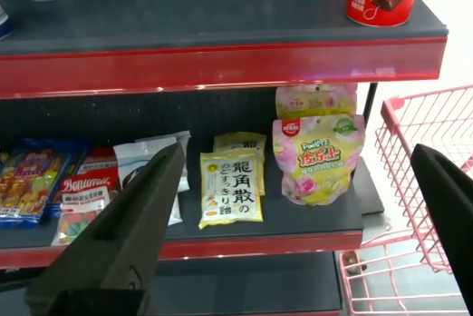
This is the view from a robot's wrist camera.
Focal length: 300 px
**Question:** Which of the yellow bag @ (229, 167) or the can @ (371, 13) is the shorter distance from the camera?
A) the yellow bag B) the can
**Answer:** B

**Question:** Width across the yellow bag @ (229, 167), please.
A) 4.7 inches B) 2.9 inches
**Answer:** A

